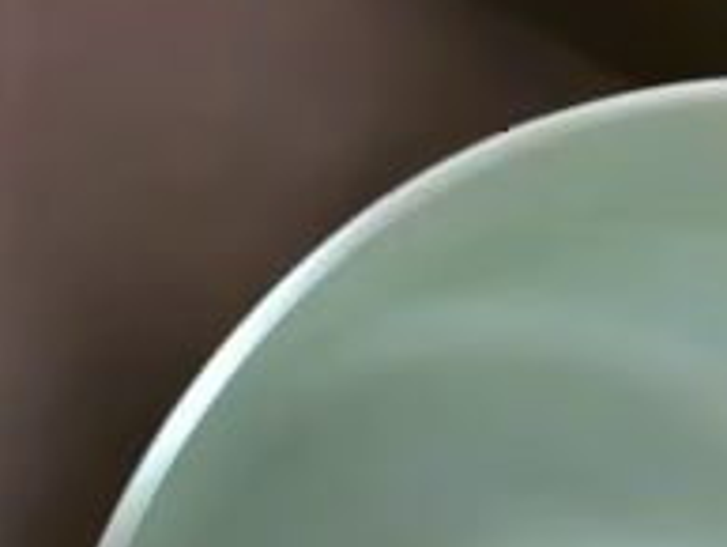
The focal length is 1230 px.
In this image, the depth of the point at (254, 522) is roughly 5.1 inches.
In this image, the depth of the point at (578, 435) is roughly 5.6 inches.
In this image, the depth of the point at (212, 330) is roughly 5.6 inches.
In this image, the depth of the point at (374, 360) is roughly 5.3 inches.
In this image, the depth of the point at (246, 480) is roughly 5.1 inches.
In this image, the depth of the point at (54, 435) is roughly 5.3 inches.
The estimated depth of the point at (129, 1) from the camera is 5.7 inches.
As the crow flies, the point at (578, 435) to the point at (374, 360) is 1.0 inches.
